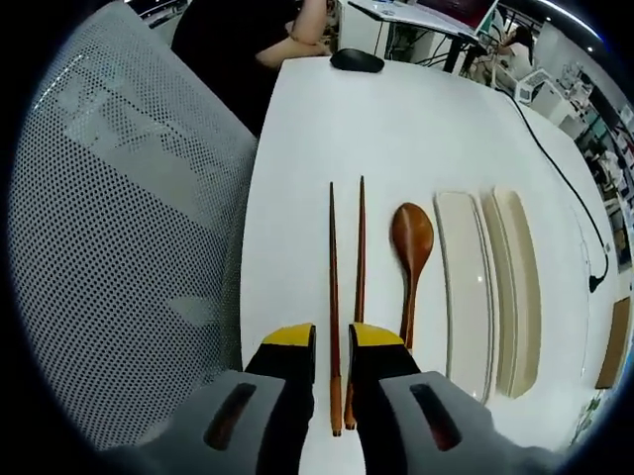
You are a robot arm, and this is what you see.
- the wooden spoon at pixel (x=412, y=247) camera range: 166 millimeters
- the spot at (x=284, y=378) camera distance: 62 millimeters
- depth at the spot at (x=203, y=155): 168 millimeters
